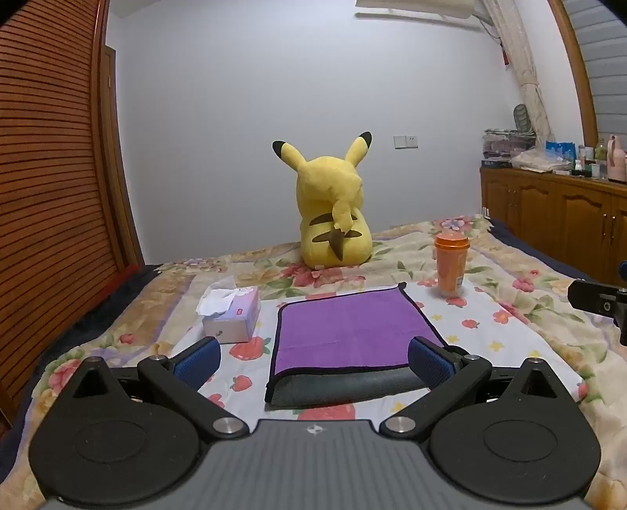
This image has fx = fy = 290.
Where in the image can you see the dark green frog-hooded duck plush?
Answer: Not in frame.
Point to the floral bedspread.
Answer: x=510, y=314
How far is point x=402, y=164 from where the picture was taken? Use mm. A rough figure will do. Spell it out.
Answer: One thousand eight hundred fifty-one millimetres.
Camera distance of point x=414, y=298? Use mm. A rough figure will do. Spell it out.
Answer: Six hundred forty-eight millimetres.
Determine the distance from point x=138, y=228 to the orange cup at pixel x=451, y=263. Use mm. A rough figure will do. Spell it out.
Answer: Two thousand ninety-five millimetres.
Point to a yellow Pikachu plush.
Answer: x=333, y=212
